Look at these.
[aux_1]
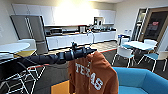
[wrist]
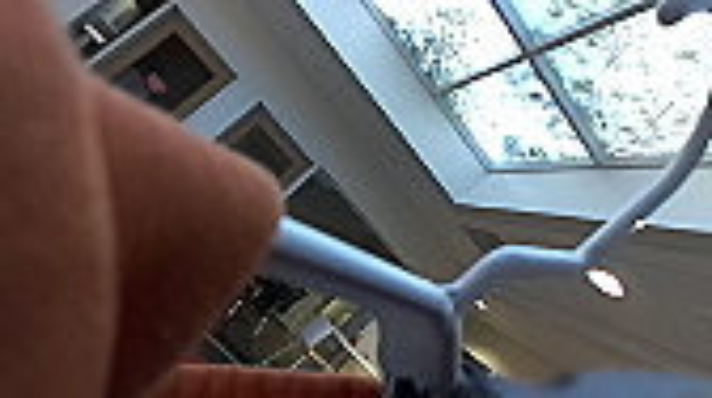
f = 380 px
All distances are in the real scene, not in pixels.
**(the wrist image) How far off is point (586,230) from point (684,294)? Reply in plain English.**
Straight line: 55 centimeters.

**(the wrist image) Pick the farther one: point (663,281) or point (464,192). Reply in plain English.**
Point (464,192) is more distant.

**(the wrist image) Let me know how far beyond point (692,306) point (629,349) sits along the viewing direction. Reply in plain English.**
That's about 61 centimeters.

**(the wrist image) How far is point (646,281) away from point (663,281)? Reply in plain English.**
Looks like 12 centimeters.

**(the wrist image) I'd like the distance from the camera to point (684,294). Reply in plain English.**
Point (684,294) sits about 202 centimeters away.

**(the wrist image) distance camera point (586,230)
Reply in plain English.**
Point (586,230) sits about 226 centimeters away.

